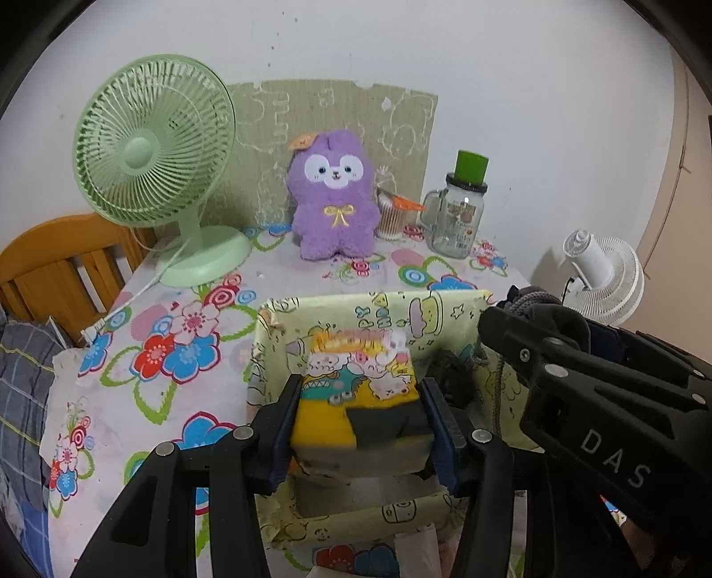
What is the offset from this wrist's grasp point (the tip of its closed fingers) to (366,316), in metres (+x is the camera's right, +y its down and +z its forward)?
(0.006, -0.030, 0.078)

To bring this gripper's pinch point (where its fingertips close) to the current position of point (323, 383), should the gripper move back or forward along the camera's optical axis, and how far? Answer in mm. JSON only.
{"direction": "back", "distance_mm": 28}

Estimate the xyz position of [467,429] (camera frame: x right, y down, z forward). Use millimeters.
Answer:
(35, 38, 77)

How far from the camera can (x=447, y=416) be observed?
0.083 meters

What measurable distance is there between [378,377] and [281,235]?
42.3cm

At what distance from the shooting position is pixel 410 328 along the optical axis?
226 mm

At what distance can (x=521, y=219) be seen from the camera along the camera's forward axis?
58.2 cm

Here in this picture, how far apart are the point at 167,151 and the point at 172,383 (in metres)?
0.241

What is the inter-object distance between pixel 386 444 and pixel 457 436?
2.4 centimetres

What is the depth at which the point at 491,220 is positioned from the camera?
1.883 ft

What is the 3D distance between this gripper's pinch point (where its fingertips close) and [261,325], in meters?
0.080

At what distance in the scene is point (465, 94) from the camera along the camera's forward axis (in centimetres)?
37.0

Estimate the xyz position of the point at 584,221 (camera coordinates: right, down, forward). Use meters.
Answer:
(0.705, -0.280, 0.608)

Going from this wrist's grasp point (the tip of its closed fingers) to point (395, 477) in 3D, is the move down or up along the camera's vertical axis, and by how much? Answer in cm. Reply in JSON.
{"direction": "down", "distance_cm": 9.7}

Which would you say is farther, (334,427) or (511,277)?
(511,277)

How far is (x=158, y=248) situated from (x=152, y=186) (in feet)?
0.872

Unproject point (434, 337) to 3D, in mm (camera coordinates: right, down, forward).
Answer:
(67, 24, 238)

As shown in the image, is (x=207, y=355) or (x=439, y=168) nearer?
(x=207, y=355)

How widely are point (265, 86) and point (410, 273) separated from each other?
1.316 ft

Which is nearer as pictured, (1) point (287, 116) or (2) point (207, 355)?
(2) point (207, 355)

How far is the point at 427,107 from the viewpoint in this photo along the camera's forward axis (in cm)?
38.8

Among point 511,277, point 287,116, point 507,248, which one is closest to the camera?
point 287,116

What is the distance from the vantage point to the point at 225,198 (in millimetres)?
442

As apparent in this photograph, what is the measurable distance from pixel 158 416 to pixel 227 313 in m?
0.154

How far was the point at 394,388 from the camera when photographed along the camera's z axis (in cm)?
10.3

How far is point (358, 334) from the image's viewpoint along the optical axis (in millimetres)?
124

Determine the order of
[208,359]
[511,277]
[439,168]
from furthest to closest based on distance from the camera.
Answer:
[439,168]
[511,277]
[208,359]
